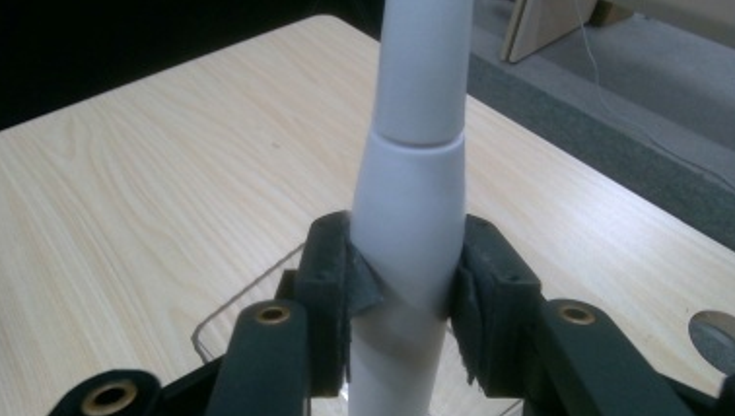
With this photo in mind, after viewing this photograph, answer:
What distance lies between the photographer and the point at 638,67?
59.49 inches

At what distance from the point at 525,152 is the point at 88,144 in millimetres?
406

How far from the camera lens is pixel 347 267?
3.23 inches

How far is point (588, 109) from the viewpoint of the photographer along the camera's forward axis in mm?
1352

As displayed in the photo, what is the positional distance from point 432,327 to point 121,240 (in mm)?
303

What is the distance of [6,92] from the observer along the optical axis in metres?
0.50

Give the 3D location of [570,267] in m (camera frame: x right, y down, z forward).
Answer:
(0.152, 0.045, 0.318)

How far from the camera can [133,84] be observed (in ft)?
1.46

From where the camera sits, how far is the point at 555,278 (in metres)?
0.31

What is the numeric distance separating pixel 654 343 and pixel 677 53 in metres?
1.73

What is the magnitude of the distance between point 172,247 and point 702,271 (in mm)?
403

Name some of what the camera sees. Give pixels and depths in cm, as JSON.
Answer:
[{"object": "toothbrush handle", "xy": [411, 207], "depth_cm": 8.1}]

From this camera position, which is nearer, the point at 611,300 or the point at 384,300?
the point at 384,300

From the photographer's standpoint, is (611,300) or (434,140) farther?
(611,300)

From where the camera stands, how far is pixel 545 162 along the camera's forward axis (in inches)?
15.34

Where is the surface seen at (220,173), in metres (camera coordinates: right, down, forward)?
(-0.128, -0.030, 0.367)

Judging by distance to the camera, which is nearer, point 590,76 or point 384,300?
point 384,300

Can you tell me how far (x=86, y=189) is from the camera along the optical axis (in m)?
0.35
